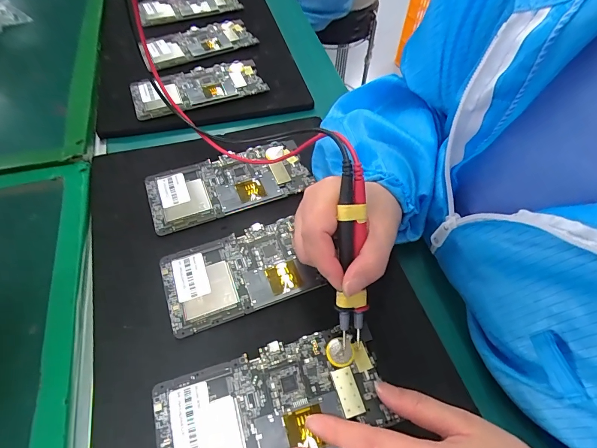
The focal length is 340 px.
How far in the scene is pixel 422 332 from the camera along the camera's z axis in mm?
572

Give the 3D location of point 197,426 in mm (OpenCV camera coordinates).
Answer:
(-65, 131, 223)

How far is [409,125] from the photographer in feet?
1.058

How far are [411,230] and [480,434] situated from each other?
0.510ft

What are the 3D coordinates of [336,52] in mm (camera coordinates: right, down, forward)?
(130, -585, 1175)

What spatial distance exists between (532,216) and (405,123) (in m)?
0.167

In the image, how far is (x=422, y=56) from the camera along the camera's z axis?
0.303m

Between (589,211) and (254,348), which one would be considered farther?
(254,348)

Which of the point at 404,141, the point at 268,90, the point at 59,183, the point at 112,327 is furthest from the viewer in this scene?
the point at 268,90

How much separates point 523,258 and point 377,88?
23.4 cm

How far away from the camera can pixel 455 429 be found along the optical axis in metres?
0.209

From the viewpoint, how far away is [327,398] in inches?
9.18

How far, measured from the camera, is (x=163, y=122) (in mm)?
400

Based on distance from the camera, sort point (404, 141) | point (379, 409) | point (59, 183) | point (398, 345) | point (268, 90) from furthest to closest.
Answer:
point (398, 345) > point (268, 90) > point (59, 183) > point (404, 141) > point (379, 409)

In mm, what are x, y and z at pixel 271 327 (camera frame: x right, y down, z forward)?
(-20, 79, 261)

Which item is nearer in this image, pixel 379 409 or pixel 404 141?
pixel 379 409

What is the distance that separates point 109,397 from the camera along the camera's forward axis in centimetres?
23.5

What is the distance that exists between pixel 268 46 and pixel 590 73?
42.9cm

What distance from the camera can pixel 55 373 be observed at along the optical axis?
0.239m

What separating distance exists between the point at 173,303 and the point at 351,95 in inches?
11.32

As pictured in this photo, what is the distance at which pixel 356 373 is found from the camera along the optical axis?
0.798 ft

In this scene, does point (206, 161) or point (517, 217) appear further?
point (206, 161)

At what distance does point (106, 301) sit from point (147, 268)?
3.9 cm
